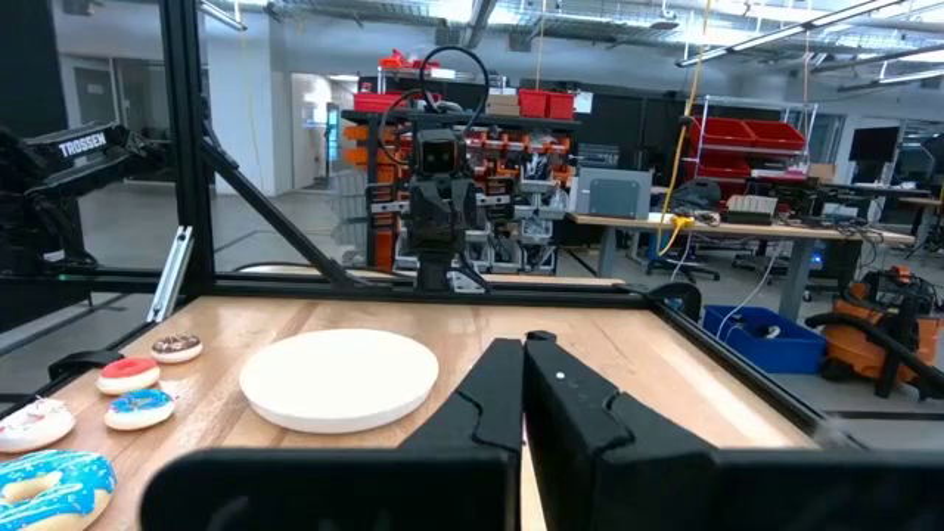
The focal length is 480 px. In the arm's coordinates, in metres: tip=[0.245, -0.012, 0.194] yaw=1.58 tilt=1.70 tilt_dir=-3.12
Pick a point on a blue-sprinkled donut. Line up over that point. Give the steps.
Blue-sprinkled donut: at (74, 474)
Spot straight below the gripper: below the image
Gap right in the image ≈ -0.258 m
Gap up in the image ≈ 0.163 m
Image right, in the arm's axes = (cos(yaw), sin(yaw)) = (cos(1.58), sin(1.58)) = (-0.009, 1.000)
Image up, in the arm's axes = (-sin(yaw), cos(yaw)) = (-1.000, -0.009)
Move = gap right * image right + gap up * image up = -0.258 * (-0.009, 1.000) + 0.163 * (-1.000, -0.009) = (-0.161, -0.259) m
Goal = tip + move = (0.245, -0.012) + (-0.161, -0.259) = (0.084, -0.271) m
Length of the move = sqrt((-0.161)^2 + (-0.259)^2) = 0.305 m
Lined up already (within 0.02 m)? 0.305 >= 0.02, so no
